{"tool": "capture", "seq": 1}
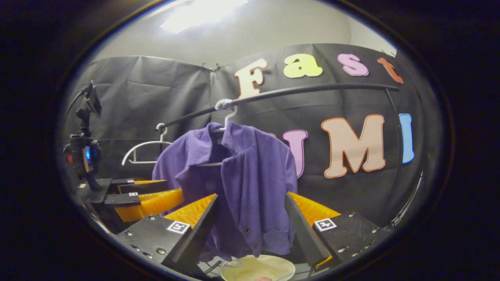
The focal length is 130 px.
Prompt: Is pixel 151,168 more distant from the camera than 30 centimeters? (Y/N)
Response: Y

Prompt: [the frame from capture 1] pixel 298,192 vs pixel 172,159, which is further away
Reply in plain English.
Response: I'd go with pixel 298,192.

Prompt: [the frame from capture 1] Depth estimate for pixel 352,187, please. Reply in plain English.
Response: Looks like 39 centimeters.

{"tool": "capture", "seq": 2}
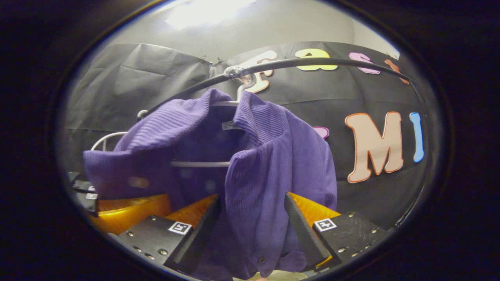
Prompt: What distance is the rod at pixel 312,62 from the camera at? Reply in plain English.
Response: Somewhere near 15 centimeters.

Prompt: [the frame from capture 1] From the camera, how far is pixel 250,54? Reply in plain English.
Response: Depth: 81 centimeters.

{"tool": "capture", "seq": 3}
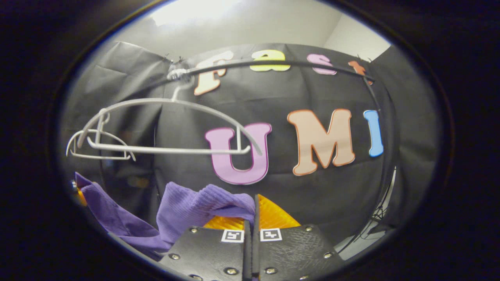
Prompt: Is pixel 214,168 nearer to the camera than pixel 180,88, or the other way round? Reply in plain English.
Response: Pretty sure it's pixel 180,88.

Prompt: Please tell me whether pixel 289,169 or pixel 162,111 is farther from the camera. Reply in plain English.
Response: Pixel 162,111 is the farther one.

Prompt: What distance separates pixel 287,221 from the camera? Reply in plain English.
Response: 8 centimeters from the camera.

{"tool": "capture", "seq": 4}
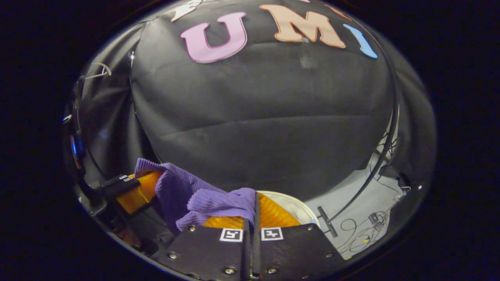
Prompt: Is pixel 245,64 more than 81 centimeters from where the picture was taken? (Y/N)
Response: N

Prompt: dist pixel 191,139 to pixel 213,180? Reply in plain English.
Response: That's roughly 23 centimeters.

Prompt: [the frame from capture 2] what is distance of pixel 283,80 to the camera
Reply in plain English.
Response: Estimated at 53 centimeters.

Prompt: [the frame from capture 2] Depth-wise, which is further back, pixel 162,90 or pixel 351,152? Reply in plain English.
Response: My answer is pixel 162,90.

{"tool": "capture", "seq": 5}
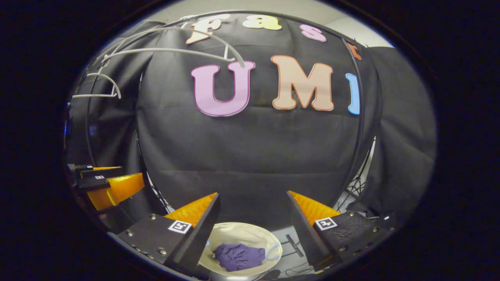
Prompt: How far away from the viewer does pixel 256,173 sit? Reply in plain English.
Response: It's about 54 centimeters away.

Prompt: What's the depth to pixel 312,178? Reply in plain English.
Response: Estimated at 58 centimeters.

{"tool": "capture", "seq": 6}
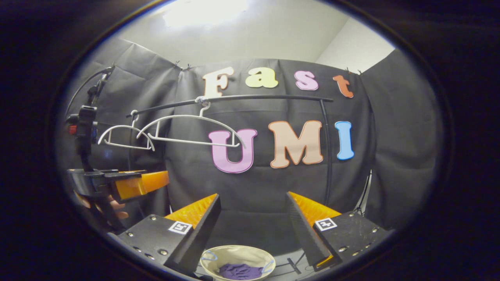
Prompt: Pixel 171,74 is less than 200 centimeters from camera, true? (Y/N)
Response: Y

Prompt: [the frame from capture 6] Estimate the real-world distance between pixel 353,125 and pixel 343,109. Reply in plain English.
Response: Estimated: 16 centimeters.

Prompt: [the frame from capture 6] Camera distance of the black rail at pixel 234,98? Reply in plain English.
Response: The black rail at pixel 234,98 sits about 41 centimeters away.

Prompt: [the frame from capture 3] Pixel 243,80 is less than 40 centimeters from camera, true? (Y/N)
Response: N

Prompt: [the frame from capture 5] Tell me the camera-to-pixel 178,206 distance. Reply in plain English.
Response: Looks like 56 centimeters.

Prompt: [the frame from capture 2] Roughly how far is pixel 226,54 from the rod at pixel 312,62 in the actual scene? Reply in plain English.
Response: It's about 101 centimeters.

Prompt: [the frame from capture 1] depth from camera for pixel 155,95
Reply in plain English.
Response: It's roughly 57 centimeters from the lens.

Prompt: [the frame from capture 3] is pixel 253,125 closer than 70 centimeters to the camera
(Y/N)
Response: Y

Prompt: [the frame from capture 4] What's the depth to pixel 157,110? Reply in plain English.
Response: The depth is 42 centimeters.

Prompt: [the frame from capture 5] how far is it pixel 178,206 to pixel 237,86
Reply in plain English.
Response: The distance is about 80 centimeters.

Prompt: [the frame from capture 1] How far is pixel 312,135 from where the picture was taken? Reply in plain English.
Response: Approximately 51 centimeters.

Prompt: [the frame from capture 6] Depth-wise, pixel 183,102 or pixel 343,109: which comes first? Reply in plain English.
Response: I'd say pixel 183,102.

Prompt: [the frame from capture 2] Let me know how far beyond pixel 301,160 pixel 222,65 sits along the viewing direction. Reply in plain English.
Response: 59 centimeters, approximately.

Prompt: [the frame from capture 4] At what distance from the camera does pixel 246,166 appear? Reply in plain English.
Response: It's about 48 centimeters away.

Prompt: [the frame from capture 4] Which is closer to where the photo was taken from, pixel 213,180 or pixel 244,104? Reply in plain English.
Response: The closer one is pixel 244,104.

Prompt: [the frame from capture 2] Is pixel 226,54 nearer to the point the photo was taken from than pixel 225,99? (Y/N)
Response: N

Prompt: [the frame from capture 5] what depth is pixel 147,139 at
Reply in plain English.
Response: The depth is 48 centimeters.

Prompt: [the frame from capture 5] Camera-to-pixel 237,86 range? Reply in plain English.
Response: Roughly 48 centimeters.

